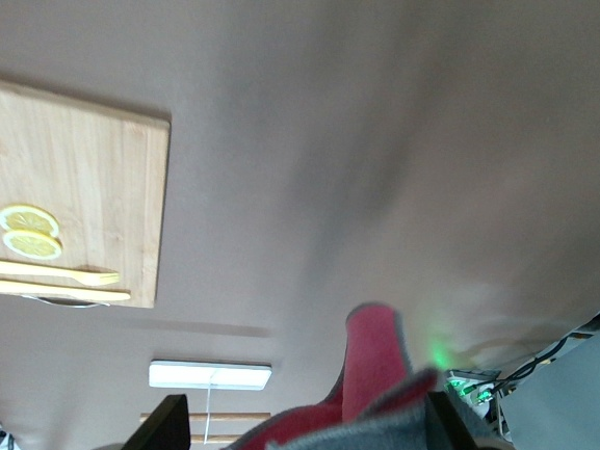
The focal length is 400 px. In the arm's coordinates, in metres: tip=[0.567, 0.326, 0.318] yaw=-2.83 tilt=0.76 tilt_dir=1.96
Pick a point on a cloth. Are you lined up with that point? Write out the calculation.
Cloth: at (354, 437)
Where the gripper would land, going straight down: (291, 53)
Gap right in the picture ≈ 0.017 m
Gap up in the picture ≈ -0.016 m
Picture right, in the arm's axes = (cos(yaw), sin(yaw)) = (cos(-2.83), sin(-2.83)) = (-0.952, -0.307)
Picture up, in the arm's axes = (-sin(yaw), cos(yaw)) = (0.307, -0.952)
Move = gap right × picture right + gap up × picture up = 0.017 × (-0.952, -0.307) + (-0.016) × (0.307, -0.952) = (-0.021, 0.010) m
Target = tip + move = (0.567, 0.326) + (-0.021, 0.010) = (0.546, 0.336) m
Length of the move = √((-0.021)² + 0.010²) = 0.023 m
Lined up (within 0.02 m)? 0.023 ≥ 0.02, so no
